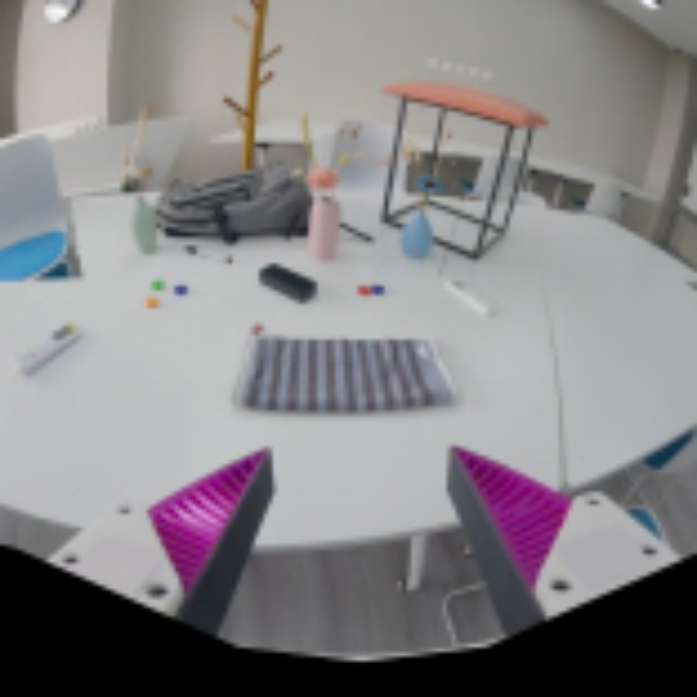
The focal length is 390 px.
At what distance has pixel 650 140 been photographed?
2.924 metres

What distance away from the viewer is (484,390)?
0.672 meters

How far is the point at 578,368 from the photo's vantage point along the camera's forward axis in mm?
743

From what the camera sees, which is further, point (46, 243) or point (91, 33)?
point (91, 33)

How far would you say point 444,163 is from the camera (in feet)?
9.854

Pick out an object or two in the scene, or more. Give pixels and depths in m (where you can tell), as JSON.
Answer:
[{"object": "bottle", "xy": [323, 221], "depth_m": 0.914}, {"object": "chair", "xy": [20, 212]}, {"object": "towel", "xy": [337, 373], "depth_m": 0.663}, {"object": "white table", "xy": [623, 346], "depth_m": 0.824}, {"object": "small side table", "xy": [466, 100], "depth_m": 0.814}, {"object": "wooden coat stand", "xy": [261, 42], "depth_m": 1.118}]

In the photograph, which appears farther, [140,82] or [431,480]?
[140,82]

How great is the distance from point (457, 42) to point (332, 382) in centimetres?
307.8

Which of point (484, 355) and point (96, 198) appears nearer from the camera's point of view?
point (484, 355)

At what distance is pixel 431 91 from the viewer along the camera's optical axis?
2.810 feet

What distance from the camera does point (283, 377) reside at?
64.3cm

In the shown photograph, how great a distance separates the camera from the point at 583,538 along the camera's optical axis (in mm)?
81

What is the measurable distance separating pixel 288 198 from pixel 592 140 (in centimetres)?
363.3

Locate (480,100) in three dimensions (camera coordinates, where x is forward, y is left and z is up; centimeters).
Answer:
(79.8, -33.1, 61.6)

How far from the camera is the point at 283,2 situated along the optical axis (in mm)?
1962

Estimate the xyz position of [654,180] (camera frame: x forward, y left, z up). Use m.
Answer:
(3.133, -3.540, 1.823)

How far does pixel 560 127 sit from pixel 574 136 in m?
0.200

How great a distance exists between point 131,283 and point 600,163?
4265 millimetres
